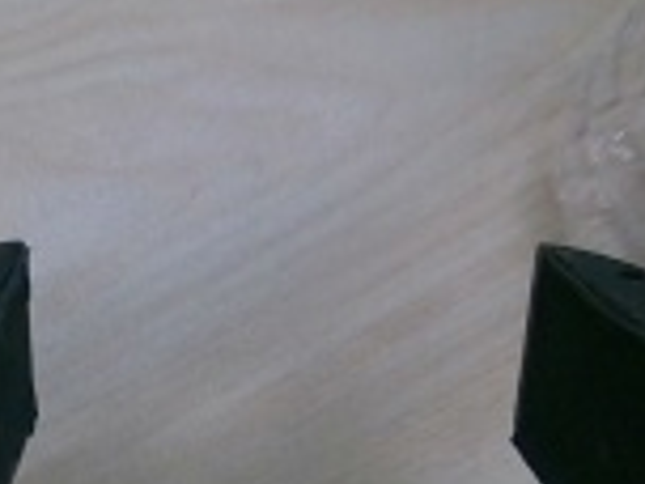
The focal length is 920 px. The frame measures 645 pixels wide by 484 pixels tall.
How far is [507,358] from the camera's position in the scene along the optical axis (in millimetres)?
137

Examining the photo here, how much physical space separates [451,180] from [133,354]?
0.192ft

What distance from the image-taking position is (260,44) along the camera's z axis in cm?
15.6

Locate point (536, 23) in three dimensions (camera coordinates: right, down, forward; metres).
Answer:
(0.037, -0.039, 0.172)

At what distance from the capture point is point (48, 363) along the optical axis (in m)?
0.12

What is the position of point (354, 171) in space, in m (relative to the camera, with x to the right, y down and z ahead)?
(0.004, -0.011, 0.147)

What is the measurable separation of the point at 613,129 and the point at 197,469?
7.2 centimetres

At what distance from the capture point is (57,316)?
124mm

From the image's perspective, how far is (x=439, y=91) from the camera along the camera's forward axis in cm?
15.9

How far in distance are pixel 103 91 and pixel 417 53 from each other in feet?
0.18

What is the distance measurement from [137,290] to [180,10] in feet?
0.17

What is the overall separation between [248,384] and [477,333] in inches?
1.38

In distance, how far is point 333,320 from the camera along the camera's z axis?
0.13m

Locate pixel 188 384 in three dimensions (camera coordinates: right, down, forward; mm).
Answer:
(-18, 19, 124)

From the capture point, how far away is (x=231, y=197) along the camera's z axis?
5.50 inches

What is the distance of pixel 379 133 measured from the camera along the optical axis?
0.15m

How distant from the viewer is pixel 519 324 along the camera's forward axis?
0.14 meters

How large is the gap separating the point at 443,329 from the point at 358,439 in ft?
0.07
